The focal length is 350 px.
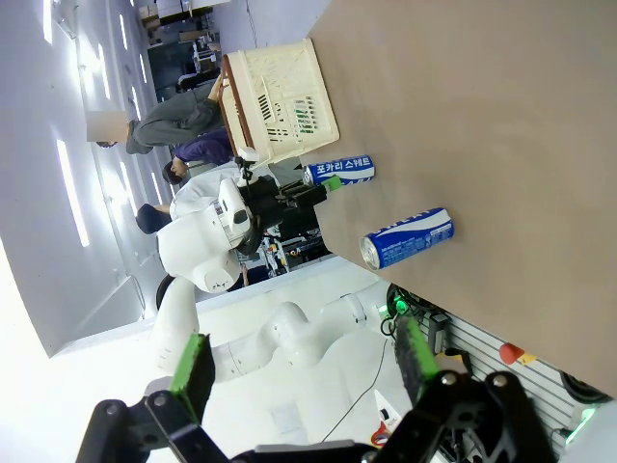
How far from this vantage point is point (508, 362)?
18.50 inches

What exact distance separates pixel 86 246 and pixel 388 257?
11.180ft

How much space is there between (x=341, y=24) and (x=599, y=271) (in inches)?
23.01

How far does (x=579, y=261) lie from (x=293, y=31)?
121.30 inches

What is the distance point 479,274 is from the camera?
44.8 centimetres

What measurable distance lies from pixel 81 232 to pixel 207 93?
2.178 m

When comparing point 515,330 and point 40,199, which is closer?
point 515,330

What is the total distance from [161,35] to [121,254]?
4769 mm

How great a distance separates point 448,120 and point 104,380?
1.649m

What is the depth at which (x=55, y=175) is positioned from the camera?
8.621 feet

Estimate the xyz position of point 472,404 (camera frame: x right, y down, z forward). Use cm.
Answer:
(5.0, 5.0, 8.8)

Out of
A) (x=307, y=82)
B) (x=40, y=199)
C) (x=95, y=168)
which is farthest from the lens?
(x=95, y=168)

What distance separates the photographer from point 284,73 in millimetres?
706

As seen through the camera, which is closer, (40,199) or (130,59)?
(40,199)

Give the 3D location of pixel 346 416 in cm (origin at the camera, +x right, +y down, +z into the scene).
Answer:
(15.7, 74.4, 131.6)

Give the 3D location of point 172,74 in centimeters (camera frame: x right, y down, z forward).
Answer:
(-269.7, -322.7, 592.8)

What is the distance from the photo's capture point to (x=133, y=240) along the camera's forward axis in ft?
13.797

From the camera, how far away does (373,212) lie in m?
0.734

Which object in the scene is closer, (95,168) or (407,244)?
(407,244)

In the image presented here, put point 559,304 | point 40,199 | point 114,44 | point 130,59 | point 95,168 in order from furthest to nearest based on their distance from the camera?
point 130,59 > point 114,44 > point 95,168 > point 40,199 > point 559,304

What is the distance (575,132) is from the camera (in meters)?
0.237

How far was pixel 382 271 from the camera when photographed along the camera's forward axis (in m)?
0.787

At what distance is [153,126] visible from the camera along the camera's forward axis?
1684mm
